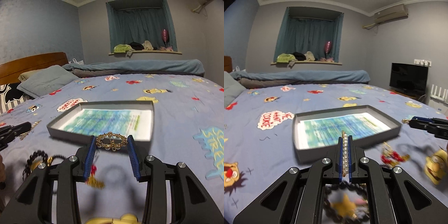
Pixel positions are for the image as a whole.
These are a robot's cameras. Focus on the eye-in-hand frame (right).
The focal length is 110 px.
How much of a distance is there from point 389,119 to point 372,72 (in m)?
2.31

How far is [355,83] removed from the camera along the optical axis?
1.30 m

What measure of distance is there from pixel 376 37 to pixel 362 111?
99.67 inches

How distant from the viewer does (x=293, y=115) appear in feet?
1.33

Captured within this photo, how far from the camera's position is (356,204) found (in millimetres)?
114

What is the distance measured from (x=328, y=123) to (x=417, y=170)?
29.6 cm

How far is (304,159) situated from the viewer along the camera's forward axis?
0.623 feet

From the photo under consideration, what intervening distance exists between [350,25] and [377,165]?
2940 millimetres

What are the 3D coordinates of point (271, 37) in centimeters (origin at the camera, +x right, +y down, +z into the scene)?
(-140.4, -156.1, 151.4)

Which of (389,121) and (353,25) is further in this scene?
(353,25)

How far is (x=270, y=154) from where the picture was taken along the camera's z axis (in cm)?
20.3

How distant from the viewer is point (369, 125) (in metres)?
0.34

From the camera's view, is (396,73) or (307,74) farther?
(396,73)

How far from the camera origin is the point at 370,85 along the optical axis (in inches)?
47.23

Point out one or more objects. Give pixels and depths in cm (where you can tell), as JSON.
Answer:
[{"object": "rolled blanket", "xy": [304, 78], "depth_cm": 111.4}, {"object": "TV", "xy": [408, 78], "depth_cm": 129.7}, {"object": "grey box", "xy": [394, 124], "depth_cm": 30.2}, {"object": "blue-green printed sheet", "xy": [342, 127]}, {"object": "pearl hair clip", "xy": [345, 155], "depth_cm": 9.4}]

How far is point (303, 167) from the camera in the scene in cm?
18.4

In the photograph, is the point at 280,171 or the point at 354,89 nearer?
the point at 280,171

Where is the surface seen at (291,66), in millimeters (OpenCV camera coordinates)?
(-961, -963, 1965)
